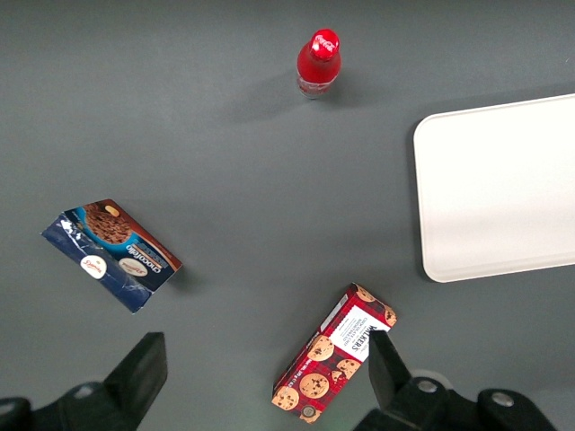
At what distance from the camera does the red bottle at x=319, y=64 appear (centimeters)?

~34.9 centimeters

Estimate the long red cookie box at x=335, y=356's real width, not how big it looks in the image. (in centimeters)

~8.6 centimeters

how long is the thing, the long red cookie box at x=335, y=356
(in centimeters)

~23.5 centimeters

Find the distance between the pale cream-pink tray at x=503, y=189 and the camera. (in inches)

~20.9 inches

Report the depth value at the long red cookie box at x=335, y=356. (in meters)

~0.541 meters

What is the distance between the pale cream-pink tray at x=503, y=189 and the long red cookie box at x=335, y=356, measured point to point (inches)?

~14.3 inches

